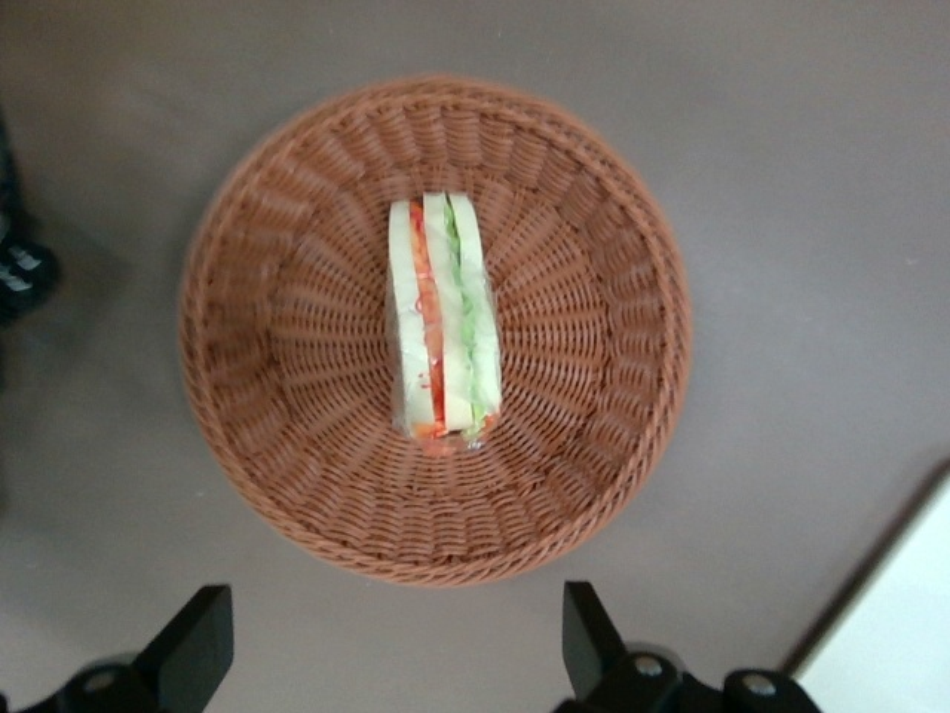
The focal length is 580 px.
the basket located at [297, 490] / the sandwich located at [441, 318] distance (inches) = 6.3
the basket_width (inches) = 11.5
